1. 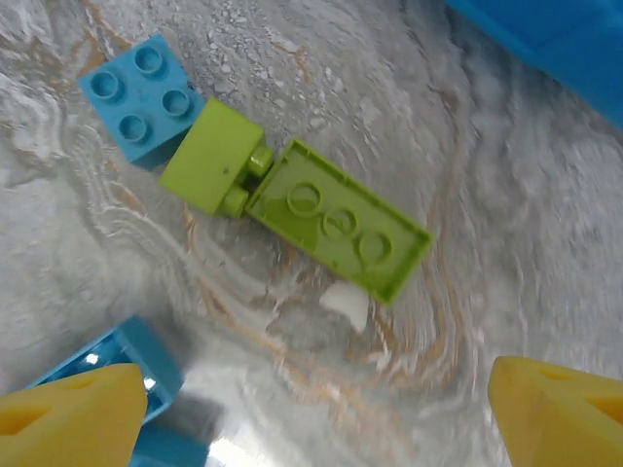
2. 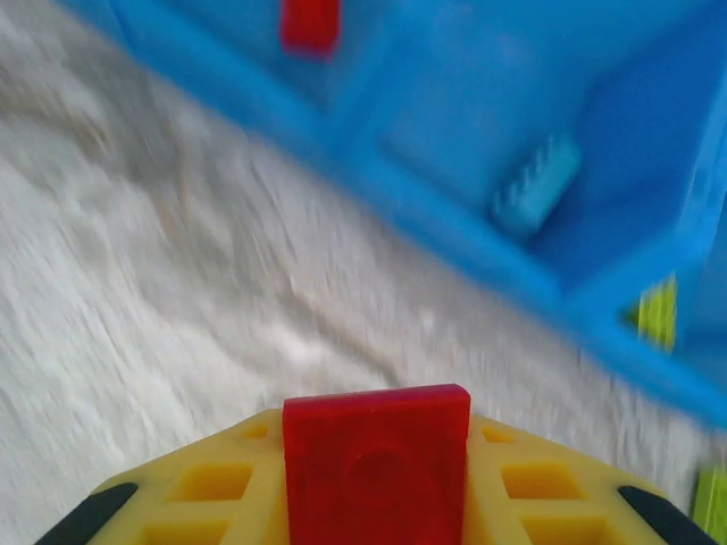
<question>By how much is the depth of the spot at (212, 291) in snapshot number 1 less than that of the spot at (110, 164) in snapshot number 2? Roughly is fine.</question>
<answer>8 cm</answer>
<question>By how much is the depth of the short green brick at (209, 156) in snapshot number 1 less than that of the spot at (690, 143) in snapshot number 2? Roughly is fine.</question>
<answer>10 cm</answer>
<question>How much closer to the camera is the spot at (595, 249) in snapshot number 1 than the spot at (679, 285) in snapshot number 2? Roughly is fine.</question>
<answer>18 cm</answer>
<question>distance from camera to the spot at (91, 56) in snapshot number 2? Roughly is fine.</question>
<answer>approx. 23 cm</answer>
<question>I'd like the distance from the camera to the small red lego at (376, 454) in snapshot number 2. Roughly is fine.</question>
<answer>approx. 7 cm</answer>
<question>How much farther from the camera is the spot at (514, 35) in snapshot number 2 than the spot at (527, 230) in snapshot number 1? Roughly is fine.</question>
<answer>17 cm</answer>
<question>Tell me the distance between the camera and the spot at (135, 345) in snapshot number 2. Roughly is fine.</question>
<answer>approx. 22 cm</answer>
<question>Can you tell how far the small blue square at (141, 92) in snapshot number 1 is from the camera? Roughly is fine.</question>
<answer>approx. 12 cm</answer>
